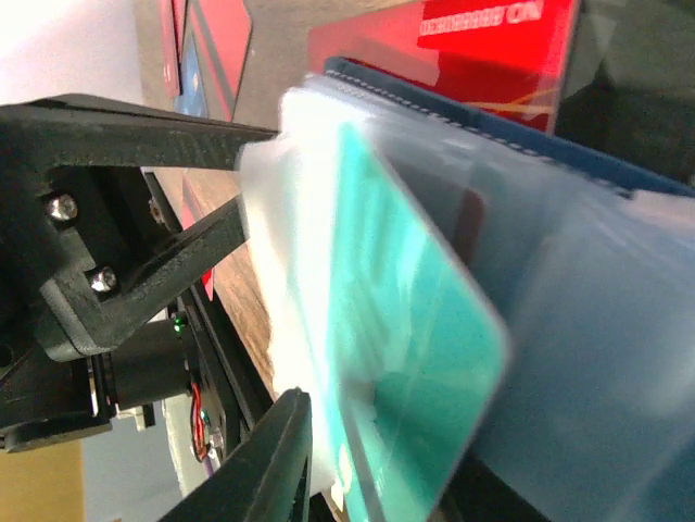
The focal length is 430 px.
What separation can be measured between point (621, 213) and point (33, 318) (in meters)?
0.133

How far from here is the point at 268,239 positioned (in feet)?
0.372

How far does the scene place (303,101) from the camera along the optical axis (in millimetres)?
96

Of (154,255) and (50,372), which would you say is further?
(50,372)

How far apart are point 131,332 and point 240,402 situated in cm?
16.2

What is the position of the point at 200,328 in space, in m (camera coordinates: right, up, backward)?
(-0.110, -0.051, -0.320)

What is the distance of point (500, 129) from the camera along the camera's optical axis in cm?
7.2

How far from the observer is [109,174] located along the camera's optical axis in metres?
0.125

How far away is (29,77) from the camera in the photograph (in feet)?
1.481

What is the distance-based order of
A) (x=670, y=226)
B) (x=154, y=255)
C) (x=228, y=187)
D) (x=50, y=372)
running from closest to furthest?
(x=670, y=226) < (x=154, y=255) < (x=228, y=187) < (x=50, y=372)

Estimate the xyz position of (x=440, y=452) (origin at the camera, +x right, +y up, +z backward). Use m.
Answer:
(0.015, -0.029, -0.064)

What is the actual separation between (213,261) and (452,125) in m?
0.076

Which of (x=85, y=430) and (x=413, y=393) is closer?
(x=413, y=393)

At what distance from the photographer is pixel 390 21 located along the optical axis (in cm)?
9.3

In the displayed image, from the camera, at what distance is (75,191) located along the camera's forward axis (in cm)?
10.7

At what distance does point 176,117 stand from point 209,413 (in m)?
0.255

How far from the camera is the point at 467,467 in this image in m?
0.060

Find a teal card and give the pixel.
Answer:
(424, 327)
